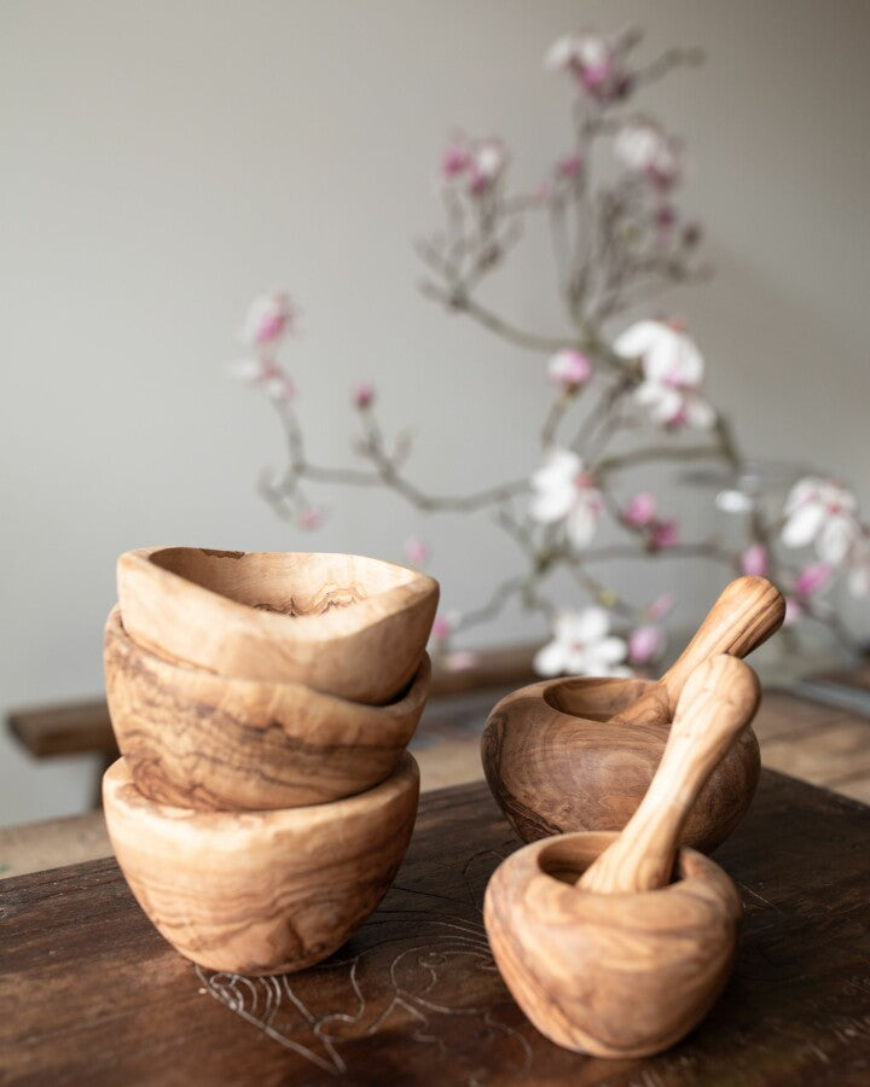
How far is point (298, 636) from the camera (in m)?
0.479
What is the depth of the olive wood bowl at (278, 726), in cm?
48.1
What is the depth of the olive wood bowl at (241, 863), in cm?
50.0
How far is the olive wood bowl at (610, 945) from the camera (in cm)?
44.8
